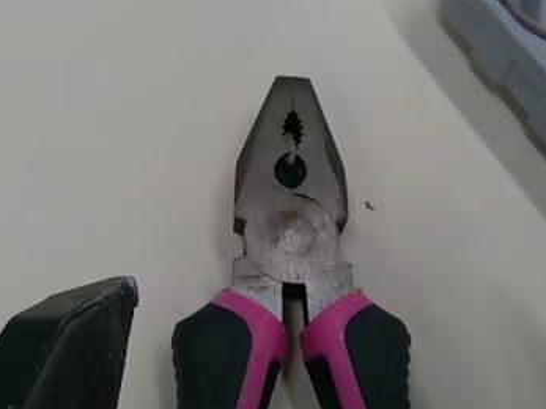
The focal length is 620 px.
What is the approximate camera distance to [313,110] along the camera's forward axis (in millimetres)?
149

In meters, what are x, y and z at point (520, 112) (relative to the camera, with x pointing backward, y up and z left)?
(-0.170, 0.025, -0.068)

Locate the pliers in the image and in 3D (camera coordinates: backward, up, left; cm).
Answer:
[339, 343], at (-11.9, -2.7, -1.3)

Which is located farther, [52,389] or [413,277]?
[413,277]

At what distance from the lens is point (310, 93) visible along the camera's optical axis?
15.1cm

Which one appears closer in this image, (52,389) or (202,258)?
(52,389)

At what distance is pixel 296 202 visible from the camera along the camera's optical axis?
0.451 ft

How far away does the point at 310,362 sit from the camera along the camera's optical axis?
0.122 metres

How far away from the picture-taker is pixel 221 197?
0.152 m

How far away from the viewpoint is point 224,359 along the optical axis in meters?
0.116

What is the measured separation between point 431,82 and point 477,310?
0.067 meters

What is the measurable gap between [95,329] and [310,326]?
0.172 ft

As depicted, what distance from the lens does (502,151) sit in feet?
0.536

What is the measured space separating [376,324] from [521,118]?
8.1 centimetres

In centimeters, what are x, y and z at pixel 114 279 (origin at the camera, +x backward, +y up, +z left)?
(-10.3, -1.3, 2.6)

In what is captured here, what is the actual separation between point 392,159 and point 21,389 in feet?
0.382

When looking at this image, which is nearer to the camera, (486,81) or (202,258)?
(202,258)

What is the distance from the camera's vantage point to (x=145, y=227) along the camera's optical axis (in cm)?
14.7
